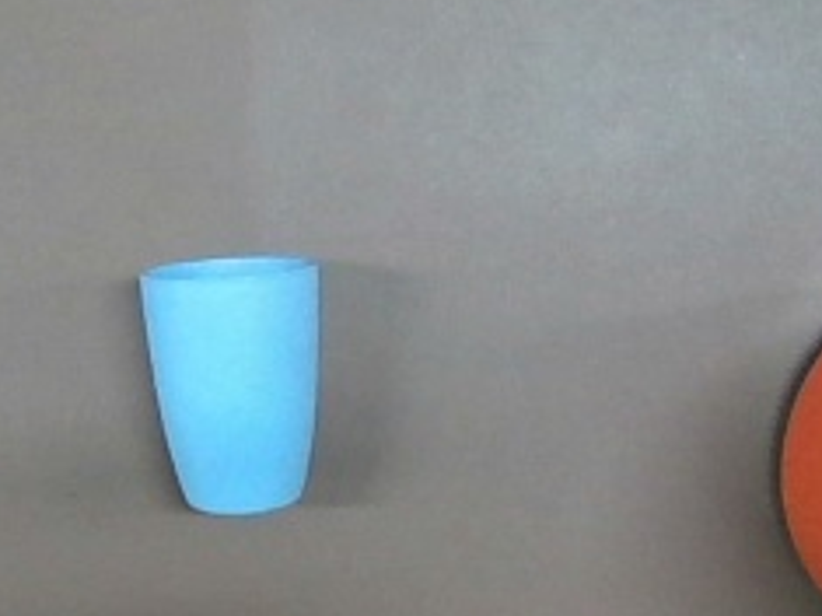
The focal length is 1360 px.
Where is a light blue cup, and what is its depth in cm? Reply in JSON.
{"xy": [229, 316], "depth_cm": 55.7}
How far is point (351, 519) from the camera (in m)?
0.64
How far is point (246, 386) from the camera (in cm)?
56.9
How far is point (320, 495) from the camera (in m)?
0.64
